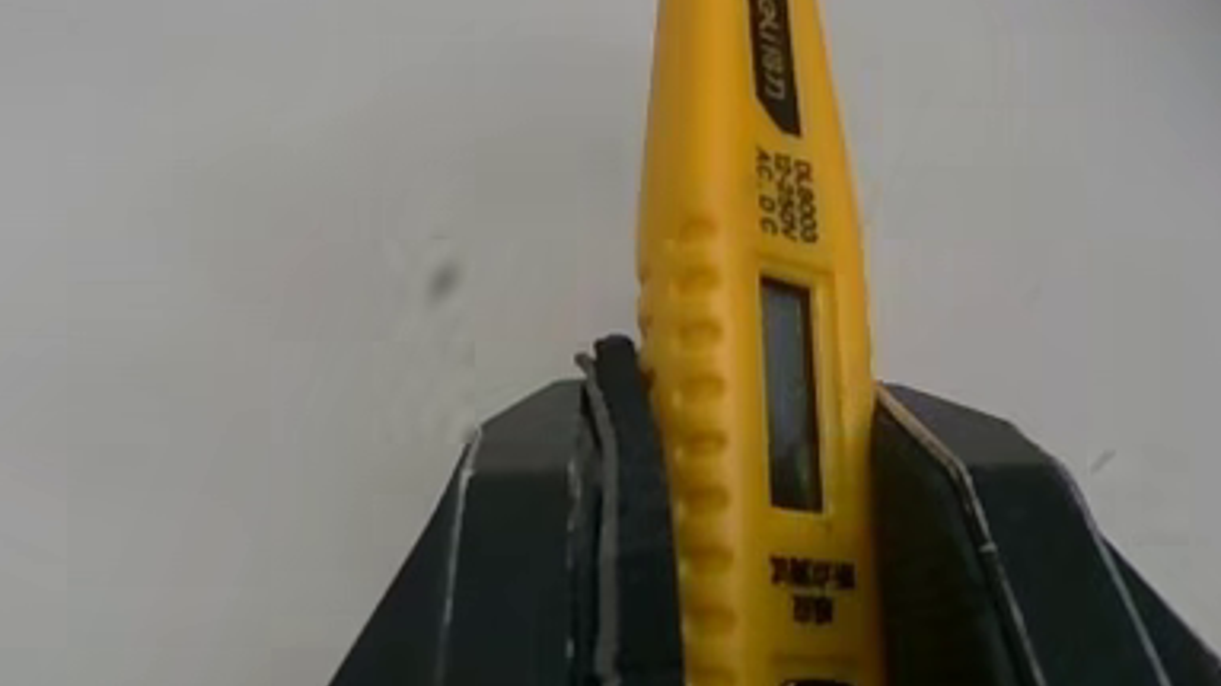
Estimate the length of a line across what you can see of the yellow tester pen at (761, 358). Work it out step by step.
Real size ≈ 1.7 cm
Edge pixels: (641, 369), (873, 349)
Size in the image = √((873 - 641)² + (369 - 349)²) = 233 px
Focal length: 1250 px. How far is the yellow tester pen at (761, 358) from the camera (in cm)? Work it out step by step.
Depth = focal length × real size / size in the image = 1250 × 1.7 / 233 = 9.1 cm
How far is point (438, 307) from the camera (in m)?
0.147
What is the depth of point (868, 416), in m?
0.089
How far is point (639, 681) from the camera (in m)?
0.064
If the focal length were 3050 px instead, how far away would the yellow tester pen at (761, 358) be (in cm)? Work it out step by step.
Depth = focal length × real size / size in the image = 3050 × 1.7 / 233 = 22.3 cm
